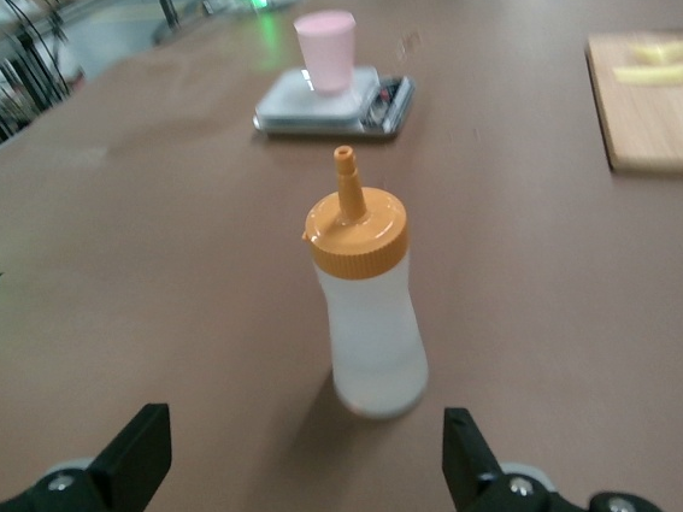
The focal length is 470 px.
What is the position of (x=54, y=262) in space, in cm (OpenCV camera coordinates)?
(-31.3, 0.7, 50.5)

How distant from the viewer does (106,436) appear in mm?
346

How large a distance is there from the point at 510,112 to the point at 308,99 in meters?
0.265

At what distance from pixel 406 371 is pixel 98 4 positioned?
6.211 feet

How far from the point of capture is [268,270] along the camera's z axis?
451 millimetres

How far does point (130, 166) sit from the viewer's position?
63.4 cm

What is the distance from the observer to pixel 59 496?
0.101 meters

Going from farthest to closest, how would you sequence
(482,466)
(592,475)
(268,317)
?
(268,317) → (592,475) → (482,466)

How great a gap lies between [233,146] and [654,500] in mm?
570

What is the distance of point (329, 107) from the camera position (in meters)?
0.600

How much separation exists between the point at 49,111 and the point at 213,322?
65.9 cm

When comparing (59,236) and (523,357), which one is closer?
(523,357)

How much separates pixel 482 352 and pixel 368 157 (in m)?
0.298

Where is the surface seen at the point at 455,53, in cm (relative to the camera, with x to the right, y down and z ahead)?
(18.8, -33.2, 75.5)

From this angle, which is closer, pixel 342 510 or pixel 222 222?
pixel 342 510

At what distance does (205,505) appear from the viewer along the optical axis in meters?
0.302

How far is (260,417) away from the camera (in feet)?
1.120

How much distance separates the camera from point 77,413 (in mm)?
364

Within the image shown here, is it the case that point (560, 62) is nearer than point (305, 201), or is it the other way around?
point (305, 201)

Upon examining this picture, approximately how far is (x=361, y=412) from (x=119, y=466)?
23.6 cm

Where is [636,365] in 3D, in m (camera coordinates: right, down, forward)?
(0.209, 0.078, 0.329)

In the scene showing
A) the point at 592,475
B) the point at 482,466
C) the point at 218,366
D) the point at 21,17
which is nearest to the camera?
the point at 482,466

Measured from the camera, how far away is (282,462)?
1.036 ft
